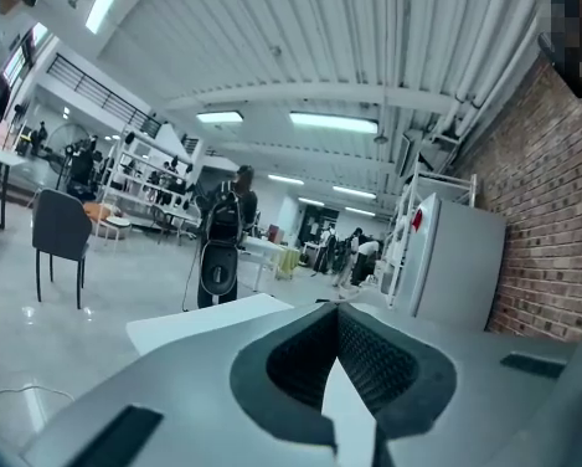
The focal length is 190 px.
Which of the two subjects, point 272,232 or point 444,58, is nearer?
point 444,58

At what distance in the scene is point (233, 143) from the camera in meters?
4.61

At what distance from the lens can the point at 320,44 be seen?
4.402 feet

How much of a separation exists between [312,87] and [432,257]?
2336mm

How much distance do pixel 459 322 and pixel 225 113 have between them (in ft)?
12.79

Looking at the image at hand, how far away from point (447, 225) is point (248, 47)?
275.8cm

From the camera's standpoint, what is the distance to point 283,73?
1970mm

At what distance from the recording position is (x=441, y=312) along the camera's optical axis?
33.56 inches

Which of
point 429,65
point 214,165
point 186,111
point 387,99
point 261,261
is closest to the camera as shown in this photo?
point 429,65

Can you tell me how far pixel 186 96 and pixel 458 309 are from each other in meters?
5.06

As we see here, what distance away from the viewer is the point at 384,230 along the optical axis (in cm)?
425.8

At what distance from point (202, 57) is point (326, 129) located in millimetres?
2291

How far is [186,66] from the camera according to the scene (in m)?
2.22

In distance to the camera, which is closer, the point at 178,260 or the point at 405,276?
the point at 405,276

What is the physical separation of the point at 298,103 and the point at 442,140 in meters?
2.15

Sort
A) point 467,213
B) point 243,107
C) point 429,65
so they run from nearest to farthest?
point 467,213 < point 429,65 < point 243,107

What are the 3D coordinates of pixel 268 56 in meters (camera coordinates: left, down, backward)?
(0.387, -2.091, -1.724)

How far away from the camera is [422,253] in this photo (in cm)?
94.3

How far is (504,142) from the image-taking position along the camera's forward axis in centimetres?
76.6

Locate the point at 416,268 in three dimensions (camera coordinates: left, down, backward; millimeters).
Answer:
(-761, 242, -994)

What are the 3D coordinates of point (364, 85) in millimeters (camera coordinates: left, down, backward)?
(-774, -1719, -1651)

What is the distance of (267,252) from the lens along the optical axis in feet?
8.59

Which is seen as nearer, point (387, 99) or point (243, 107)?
point (387, 99)
